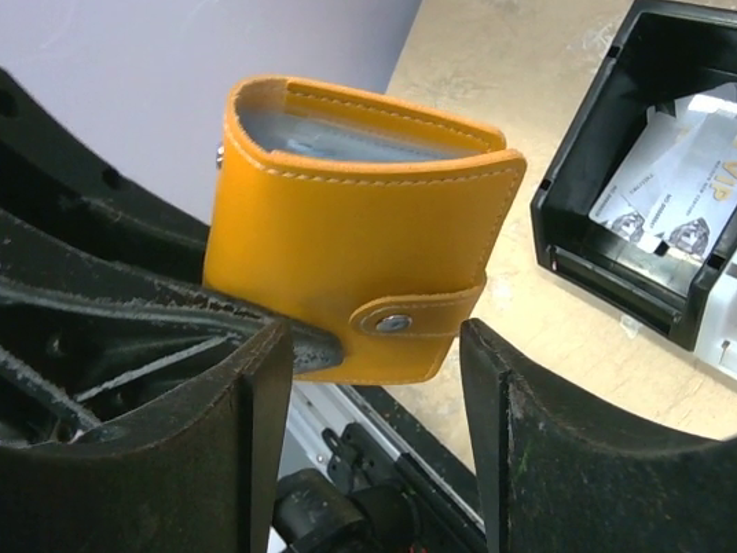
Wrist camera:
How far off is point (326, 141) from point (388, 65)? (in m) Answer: about 0.521m
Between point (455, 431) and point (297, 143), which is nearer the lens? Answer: point (297, 143)
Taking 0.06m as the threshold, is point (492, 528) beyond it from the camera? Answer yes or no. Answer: yes
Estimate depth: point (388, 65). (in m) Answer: about 0.605m
